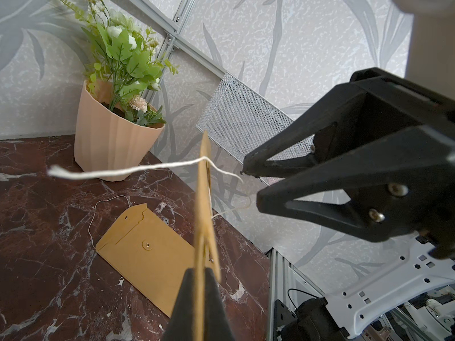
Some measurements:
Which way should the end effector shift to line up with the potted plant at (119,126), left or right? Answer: left
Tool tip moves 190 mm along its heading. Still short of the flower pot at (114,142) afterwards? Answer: yes
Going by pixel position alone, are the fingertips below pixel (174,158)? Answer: yes
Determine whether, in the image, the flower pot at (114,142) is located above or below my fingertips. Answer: above
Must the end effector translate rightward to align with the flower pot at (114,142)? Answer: no
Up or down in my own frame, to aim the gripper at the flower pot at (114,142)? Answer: down
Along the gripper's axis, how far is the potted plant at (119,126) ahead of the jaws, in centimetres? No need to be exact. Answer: ~34 cm
